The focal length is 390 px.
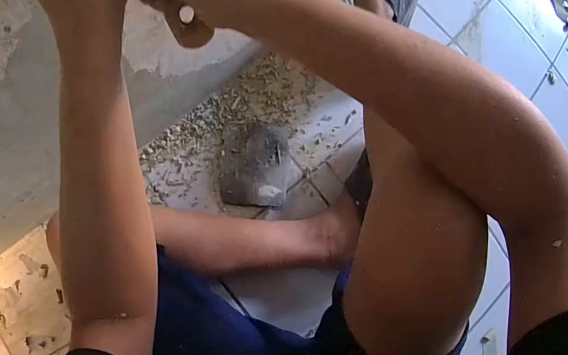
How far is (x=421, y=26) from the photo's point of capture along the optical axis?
73.3 cm

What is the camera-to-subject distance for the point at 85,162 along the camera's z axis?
23.6 centimetres

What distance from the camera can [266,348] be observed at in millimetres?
517

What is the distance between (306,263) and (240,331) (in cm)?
14.2

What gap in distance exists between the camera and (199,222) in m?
0.540

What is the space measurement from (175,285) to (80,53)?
40.5 centimetres

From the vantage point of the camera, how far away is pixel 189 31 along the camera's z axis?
238 mm

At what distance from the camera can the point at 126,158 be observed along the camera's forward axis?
252mm

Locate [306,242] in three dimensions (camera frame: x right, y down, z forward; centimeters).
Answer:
(3.6, 9.7, 57.8)

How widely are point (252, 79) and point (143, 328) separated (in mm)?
481

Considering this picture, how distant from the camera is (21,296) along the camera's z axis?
57.0 cm

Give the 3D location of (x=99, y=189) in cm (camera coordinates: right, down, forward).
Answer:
(-12.7, 1.0, 24.8)

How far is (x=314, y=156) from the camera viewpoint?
659mm

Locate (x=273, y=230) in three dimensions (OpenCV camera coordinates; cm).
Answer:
(-1.4, 7.7, 56.8)

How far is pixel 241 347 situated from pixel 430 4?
74.6 cm

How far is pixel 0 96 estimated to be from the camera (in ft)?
0.977

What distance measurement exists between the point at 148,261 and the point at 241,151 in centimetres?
35.3
